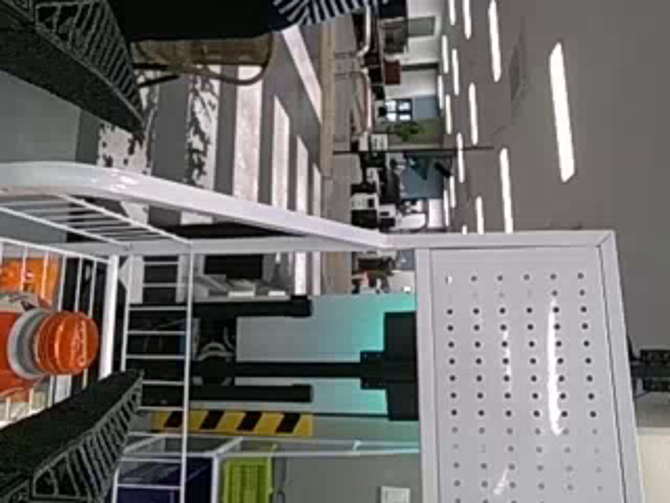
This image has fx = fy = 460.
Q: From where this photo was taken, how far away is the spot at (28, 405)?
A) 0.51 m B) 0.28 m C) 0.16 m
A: A)
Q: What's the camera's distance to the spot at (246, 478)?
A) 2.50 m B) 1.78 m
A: B)
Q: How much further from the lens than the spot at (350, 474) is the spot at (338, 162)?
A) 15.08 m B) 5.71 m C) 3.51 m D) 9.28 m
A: B)
